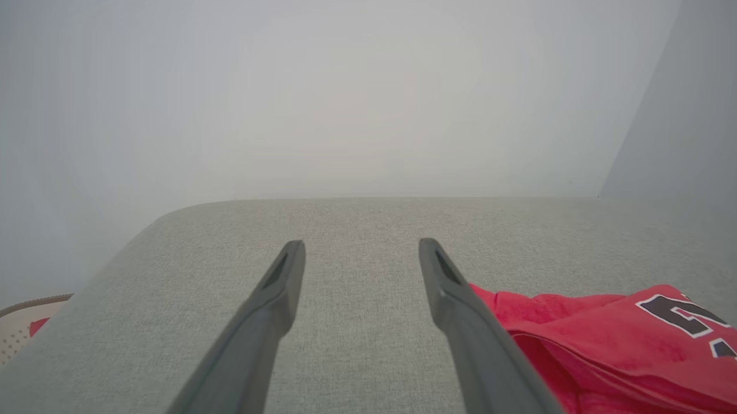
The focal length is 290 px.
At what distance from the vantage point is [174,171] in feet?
2.106

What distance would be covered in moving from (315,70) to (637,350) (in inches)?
23.32

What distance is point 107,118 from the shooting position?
1.877 ft

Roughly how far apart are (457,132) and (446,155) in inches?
2.22

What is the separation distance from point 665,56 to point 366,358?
0.867m

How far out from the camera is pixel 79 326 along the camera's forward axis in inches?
10.12

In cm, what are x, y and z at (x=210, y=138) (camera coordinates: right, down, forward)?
(-34.0, -14.8, 61.2)

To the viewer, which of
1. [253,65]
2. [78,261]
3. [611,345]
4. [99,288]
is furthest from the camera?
[78,261]

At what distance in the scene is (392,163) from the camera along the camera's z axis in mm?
672

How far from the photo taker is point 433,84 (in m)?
0.591

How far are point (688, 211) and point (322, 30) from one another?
72.2cm

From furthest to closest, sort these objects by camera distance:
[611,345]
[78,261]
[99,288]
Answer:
1. [78,261]
2. [99,288]
3. [611,345]

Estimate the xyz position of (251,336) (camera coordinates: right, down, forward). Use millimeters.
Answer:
(-28, 31, 69)

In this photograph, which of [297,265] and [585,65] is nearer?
[297,265]

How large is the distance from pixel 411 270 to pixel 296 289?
0.748 ft

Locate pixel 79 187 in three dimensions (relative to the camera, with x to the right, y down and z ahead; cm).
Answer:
(-67.8, -4.5, 64.2)

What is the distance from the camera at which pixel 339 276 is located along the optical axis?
29.7cm

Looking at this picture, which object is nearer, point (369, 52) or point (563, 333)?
point (563, 333)

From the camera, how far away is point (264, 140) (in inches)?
24.52

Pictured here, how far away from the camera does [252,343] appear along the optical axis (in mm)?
67

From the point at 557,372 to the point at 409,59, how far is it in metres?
0.552

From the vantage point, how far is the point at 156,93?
1.828ft

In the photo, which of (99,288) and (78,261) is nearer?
(99,288)
